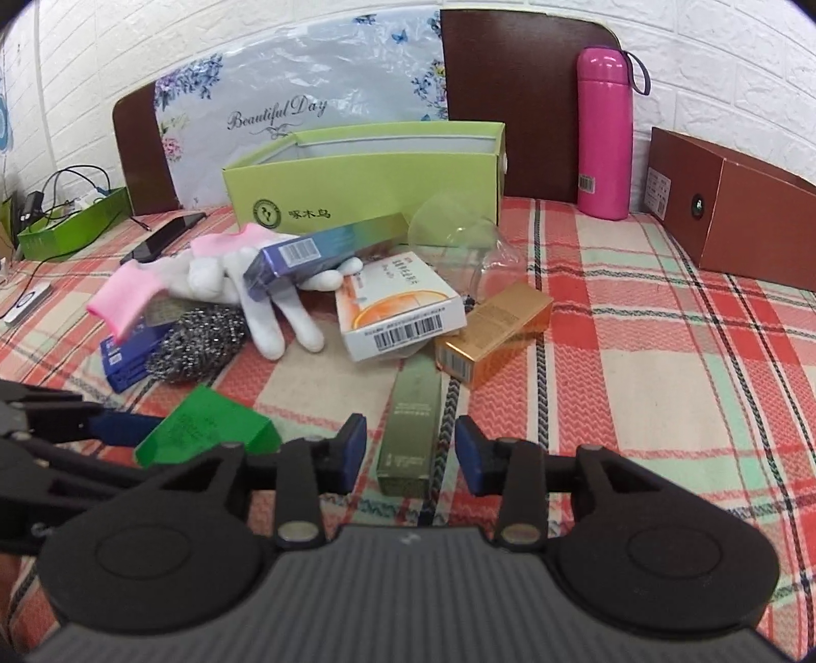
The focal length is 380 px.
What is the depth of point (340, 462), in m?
0.094
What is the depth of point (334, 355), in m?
0.239
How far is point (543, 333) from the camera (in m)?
0.241
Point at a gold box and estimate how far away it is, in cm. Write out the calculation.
Location: (514, 316)
Edges: (475, 308), (513, 356)
Span in pixels = √((513 − 475)² + (356 − 308)²) = 61 px
Physical span ≈ 3.7 cm
Depth = focal length × physical span / span in pixels = 380 × 3.7 / 61 = 23.0 cm
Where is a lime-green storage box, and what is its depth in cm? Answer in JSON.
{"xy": [312, 180], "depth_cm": 32.5}
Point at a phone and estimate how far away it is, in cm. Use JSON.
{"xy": [174, 229], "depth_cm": 45.6}
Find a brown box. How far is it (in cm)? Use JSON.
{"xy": [709, 203], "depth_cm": 24.7}
